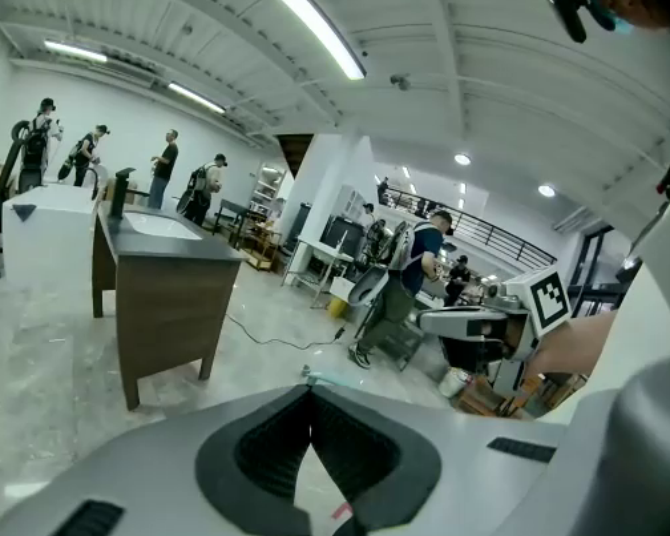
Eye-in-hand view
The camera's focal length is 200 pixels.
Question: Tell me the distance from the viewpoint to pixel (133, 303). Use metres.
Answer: Roughly 0.415 metres.

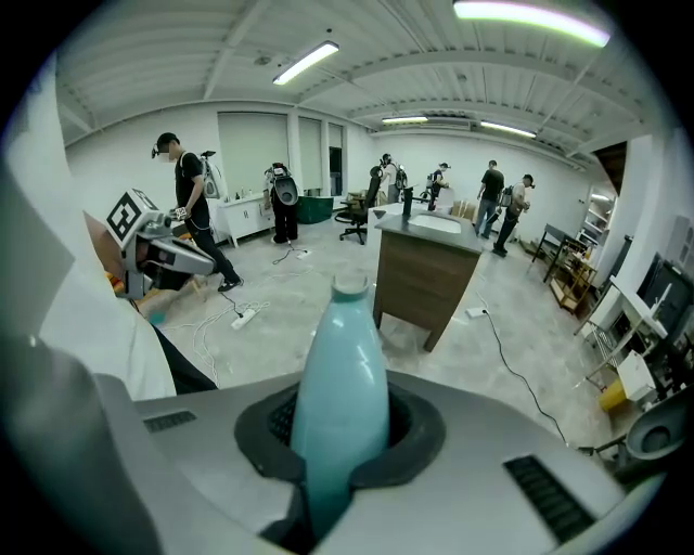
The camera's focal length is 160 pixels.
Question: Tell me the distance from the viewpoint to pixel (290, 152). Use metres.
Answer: Roughly 2.978 metres.

